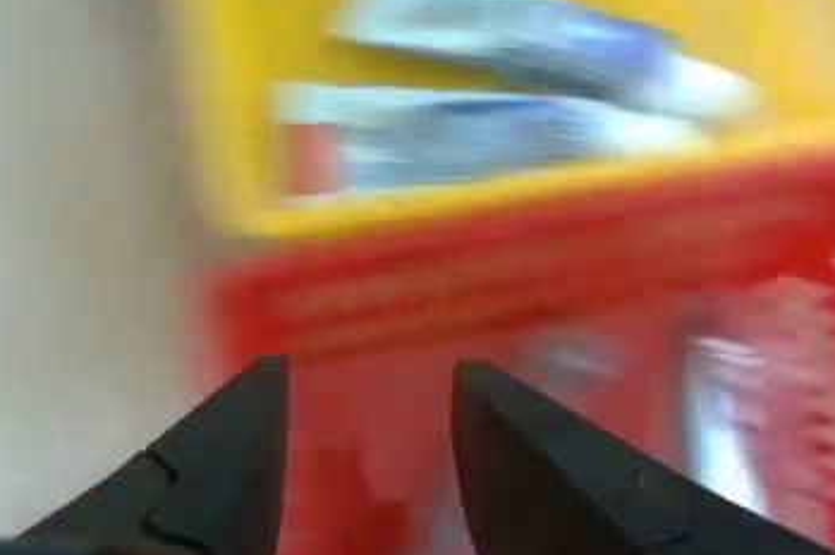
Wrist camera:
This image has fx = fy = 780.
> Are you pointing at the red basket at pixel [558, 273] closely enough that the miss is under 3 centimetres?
no
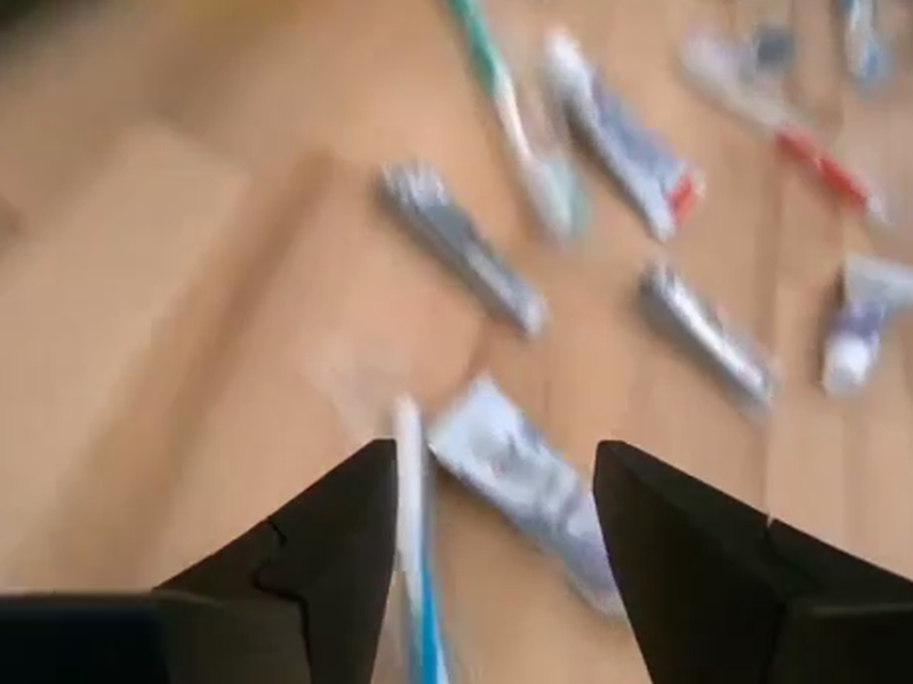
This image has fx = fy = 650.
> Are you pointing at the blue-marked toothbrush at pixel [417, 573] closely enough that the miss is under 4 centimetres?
no
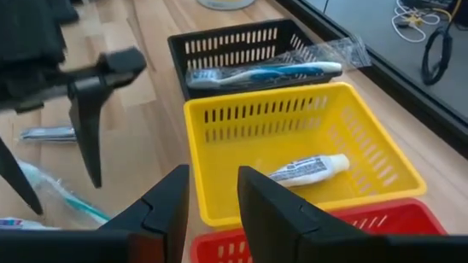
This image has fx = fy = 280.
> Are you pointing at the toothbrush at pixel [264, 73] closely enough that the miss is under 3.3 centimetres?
no
